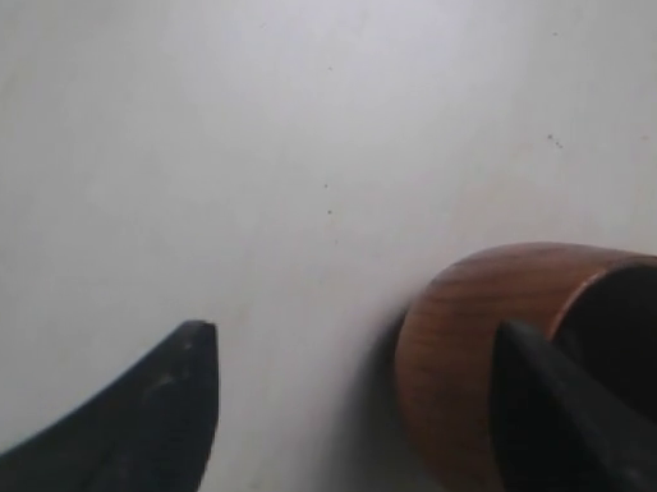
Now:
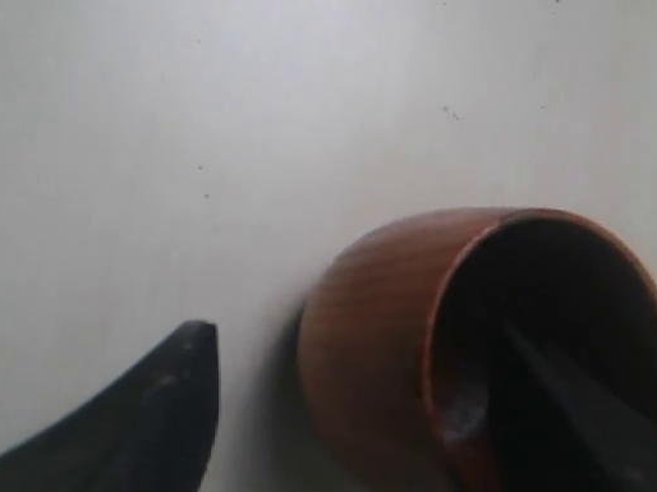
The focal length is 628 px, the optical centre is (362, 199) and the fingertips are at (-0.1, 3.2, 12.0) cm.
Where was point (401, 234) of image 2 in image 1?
[503, 269]
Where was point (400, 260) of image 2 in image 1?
[503, 297]
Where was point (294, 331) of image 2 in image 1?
[393, 338]
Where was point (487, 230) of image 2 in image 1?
[594, 277]
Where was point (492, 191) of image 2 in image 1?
[590, 219]
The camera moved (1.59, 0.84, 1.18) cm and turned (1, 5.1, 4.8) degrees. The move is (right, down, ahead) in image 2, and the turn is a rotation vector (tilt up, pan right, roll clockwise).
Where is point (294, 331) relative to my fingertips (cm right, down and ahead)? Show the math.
Same point in image 1: (393, 338)
Lens distortion: small
Corrected for the turn = (393, 338) rotated by (-1, -5.1, -4.8) degrees = (349, 349)
Parallax in x = 349 − 294 = 55 px
Pixels from centre = 349 − 362 = -13 px
Depth = (focal length × move right − pixels from centre × move ahead) / parallax = (628 × 1.59 − (-13) × 1.18) / 55 = (998.52 − (-15.34)) / 55 = 1013.86 / 55 = 18.4 cm
Right of the camera = (x − centre x) × depth / focal length = (294 − 362) × 18.4 / 628 = -2.0 cm
Down from the camera = (y − centre y) × depth / focal length = (331 − 199) × 18.4 / 628 = 3.9 cm
Offset = (right, down, depth) − fingertips = (-2.0, 3.9, 18.4) − (-0.1, 3.2, 12.0) = (-1.9, 0.7, 6.4) cm
Is that point where the fingertips would close? no
